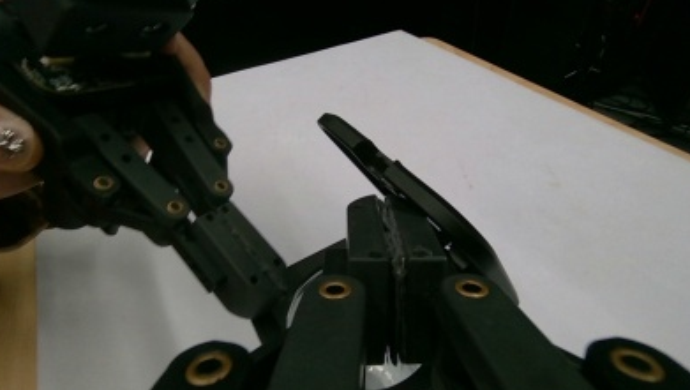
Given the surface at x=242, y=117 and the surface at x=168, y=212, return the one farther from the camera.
Ranking the surface at x=242, y=117 and the surface at x=168, y=212 by depth, the farther comes out as the surface at x=242, y=117.
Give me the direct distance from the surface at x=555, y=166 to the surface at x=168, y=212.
Taking depth into account, the surface at x=555, y=166 and the surface at x=168, y=212 are 324 mm apart.
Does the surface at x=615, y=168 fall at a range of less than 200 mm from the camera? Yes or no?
No.
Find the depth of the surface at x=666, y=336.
In camera coordinates, the surface at x=666, y=336 has a depth of 220 mm.
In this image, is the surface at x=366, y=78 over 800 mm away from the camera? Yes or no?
No.
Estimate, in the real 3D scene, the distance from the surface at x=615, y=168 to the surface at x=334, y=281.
In the real scene, the surface at x=615, y=168 and the surface at x=334, y=281 are separated by 360 mm, point to point.
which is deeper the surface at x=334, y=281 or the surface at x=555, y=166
Seen from the camera, of the surface at x=334, y=281 and the surface at x=555, y=166 the further one is the surface at x=555, y=166.
